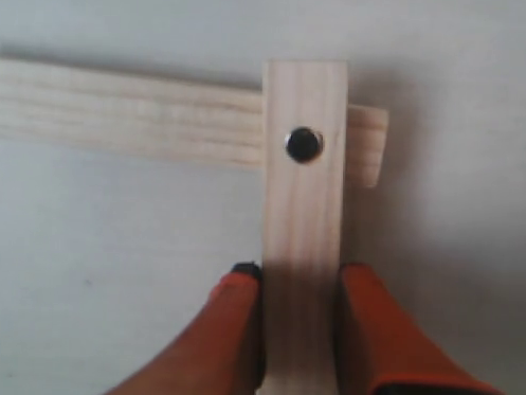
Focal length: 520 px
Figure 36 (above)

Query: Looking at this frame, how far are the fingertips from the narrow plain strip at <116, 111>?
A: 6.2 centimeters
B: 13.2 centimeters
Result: A
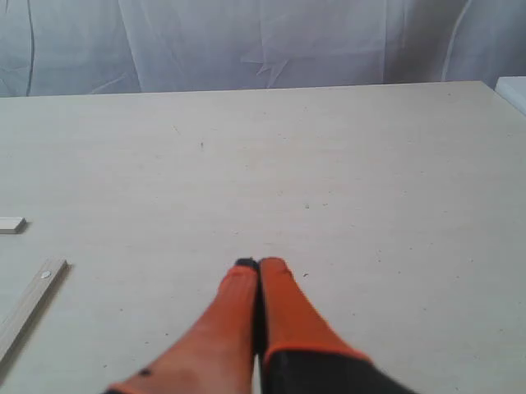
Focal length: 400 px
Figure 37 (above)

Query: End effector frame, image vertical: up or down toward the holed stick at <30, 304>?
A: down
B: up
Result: A
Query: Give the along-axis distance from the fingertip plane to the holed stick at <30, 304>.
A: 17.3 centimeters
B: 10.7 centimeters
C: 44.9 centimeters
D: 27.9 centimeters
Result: A
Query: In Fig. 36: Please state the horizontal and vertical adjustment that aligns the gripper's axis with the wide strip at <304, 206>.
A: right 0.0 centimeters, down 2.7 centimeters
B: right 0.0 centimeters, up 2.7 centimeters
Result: B
